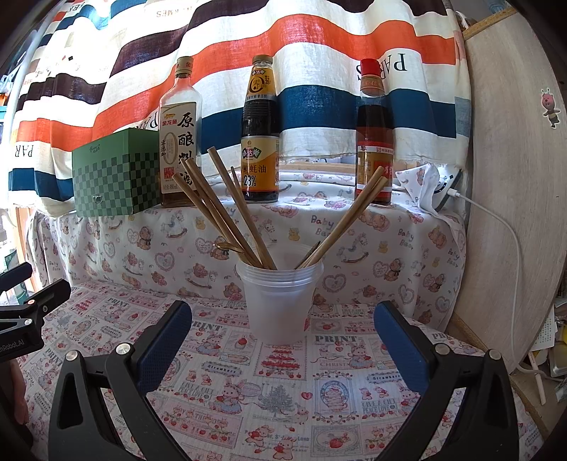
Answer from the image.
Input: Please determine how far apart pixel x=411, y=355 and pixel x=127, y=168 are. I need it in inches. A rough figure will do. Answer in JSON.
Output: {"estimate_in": 14}
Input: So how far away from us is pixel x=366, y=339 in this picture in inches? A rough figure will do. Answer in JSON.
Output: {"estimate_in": 9}
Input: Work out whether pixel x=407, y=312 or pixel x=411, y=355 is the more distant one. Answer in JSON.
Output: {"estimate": "pixel x=407, y=312"}
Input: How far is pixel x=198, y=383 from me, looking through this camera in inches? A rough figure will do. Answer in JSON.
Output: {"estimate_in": 7}
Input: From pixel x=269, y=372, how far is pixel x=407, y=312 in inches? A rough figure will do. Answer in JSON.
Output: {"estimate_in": 9}
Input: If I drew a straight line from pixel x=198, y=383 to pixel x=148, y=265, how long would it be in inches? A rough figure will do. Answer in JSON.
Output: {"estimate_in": 9}
